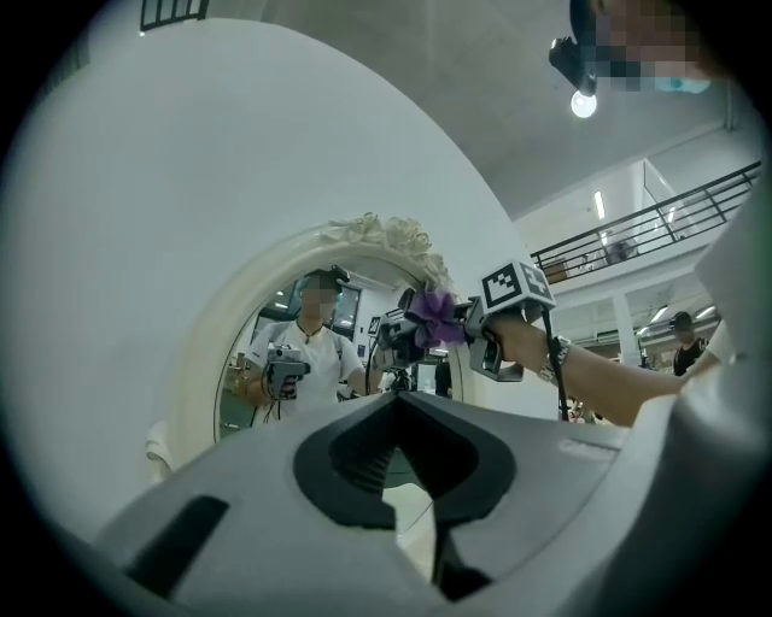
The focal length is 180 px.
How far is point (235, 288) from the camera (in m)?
0.175
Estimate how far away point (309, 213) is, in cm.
25.3
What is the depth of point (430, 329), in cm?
36.0
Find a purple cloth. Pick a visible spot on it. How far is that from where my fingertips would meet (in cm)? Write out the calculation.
Where the fingertips would meet: pixel (402, 390), depth ≈ 11.0 cm
Purple cloth: pixel (432, 307), depth ≈ 35.2 cm
Ahead = object depth - fingertip depth = 35.2 - 11.0 = 24.2 cm
Right of the fingertips ≈ 7.5 cm
Down from the fingertips ≈ -5.1 cm
Distance = √(ahead² + right² + down²) = √(24.2² + 7.5² + (-5.1)²) = 25.8 cm
